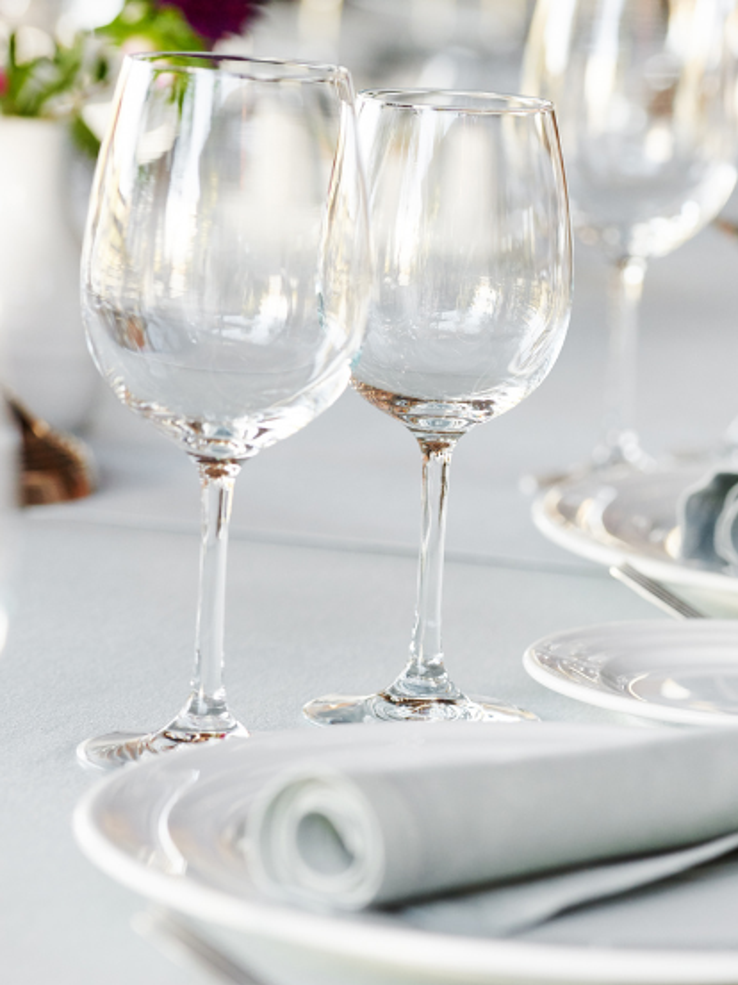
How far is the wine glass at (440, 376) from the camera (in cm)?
136.1
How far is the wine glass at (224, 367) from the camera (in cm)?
129.6
